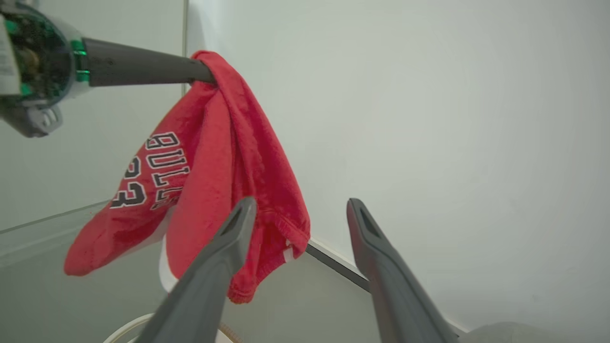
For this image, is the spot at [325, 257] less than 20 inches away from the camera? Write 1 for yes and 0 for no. 0
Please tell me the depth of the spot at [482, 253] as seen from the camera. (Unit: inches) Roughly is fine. Close to 21 inches.
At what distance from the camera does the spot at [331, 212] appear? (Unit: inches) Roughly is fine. The spot at [331, 212] sits about 30 inches away.
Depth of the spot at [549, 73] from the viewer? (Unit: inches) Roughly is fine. 15 inches from the camera.
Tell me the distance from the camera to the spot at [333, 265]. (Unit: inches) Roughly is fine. Roughly 32 inches.
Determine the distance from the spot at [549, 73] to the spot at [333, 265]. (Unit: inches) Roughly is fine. roughly 29 inches
